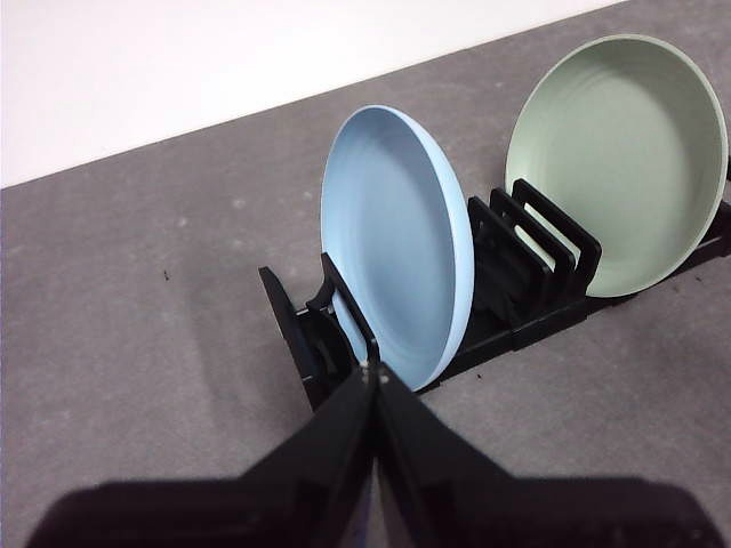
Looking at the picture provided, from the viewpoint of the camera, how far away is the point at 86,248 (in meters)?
0.577

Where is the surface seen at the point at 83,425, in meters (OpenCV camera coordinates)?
(-0.233, 0.121, 0.419)

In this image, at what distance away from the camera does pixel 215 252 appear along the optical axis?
1.809 ft

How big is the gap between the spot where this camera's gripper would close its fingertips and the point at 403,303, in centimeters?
26.1

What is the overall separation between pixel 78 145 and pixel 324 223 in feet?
1.464

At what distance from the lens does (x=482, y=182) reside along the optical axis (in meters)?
0.589

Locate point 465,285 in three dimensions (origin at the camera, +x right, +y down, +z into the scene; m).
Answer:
(0.053, 0.007, 0.302)

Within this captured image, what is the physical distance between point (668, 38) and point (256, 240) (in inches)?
26.74

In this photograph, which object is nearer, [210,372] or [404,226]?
[404,226]

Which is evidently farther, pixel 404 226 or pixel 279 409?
pixel 279 409

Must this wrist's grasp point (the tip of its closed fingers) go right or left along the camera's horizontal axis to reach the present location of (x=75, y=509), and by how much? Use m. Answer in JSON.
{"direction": "left", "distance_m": 0.031}

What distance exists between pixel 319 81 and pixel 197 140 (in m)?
0.199

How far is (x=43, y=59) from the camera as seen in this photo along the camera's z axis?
0.617m

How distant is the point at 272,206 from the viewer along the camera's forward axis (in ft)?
1.961

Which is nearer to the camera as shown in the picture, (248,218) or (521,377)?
(521,377)

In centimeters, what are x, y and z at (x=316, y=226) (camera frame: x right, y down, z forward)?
(-6.3, -5.3, 56.5)

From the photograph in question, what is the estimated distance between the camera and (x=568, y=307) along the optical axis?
0.423 metres

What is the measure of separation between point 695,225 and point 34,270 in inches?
24.46

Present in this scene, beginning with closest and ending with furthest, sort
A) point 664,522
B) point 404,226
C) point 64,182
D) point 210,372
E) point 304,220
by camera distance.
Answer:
point 664,522 < point 404,226 < point 210,372 < point 304,220 < point 64,182

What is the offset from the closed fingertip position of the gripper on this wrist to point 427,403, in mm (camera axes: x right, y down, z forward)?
(41, 73, 269)

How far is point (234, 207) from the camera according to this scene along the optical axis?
60.3 centimetres

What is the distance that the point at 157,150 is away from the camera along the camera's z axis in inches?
28.01

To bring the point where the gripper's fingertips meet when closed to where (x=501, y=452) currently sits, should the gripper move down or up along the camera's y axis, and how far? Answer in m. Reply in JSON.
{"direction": "down", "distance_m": 0.098}

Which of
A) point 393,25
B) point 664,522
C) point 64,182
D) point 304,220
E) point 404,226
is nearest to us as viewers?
point 664,522

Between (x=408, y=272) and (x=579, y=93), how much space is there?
0.724 feet

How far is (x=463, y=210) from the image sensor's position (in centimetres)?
29.4

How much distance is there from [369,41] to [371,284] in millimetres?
485
